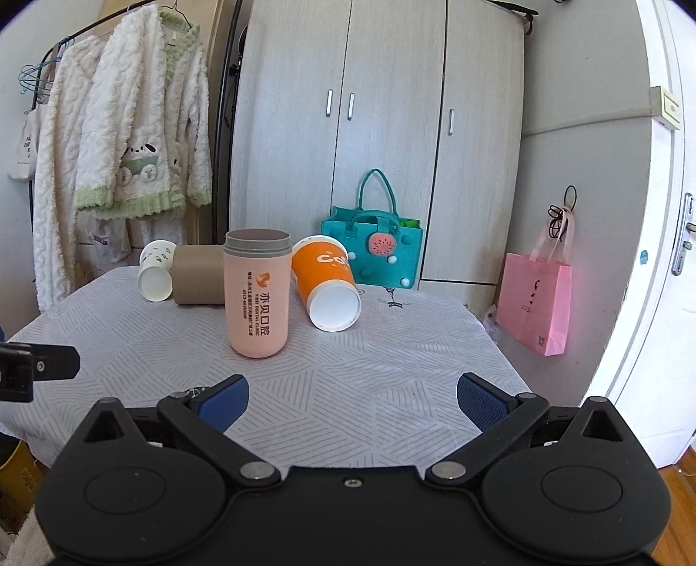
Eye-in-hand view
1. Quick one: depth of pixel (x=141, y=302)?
Its depth is about 367 millimetres.
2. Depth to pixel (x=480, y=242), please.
Looks like 1152 millimetres.
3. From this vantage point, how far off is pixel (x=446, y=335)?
Its depth is about 385 millimetres.
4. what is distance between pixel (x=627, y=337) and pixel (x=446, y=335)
Roughly 614 millimetres in a straight line.
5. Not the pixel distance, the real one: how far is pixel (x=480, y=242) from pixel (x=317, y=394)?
Approximately 1081 millimetres.
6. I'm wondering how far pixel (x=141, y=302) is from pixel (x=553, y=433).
Roughly 447 millimetres in a straight line.
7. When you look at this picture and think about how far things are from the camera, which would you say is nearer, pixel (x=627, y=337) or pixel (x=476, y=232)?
The nearer one is pixel (x=627, y=337).
